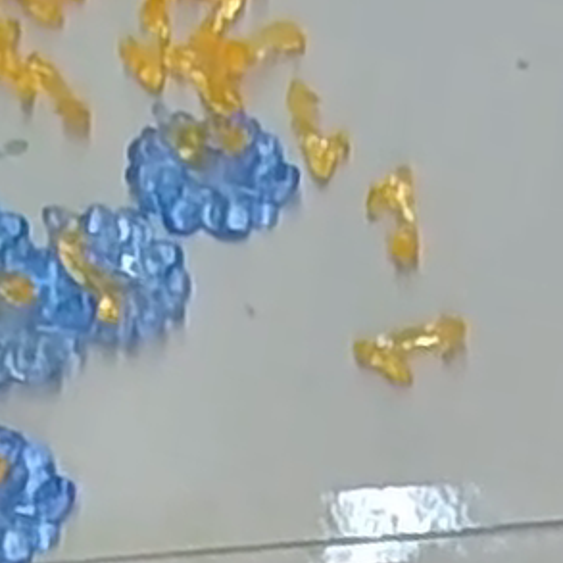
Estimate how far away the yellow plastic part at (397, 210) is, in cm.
33.0
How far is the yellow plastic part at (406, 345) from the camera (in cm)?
31.8
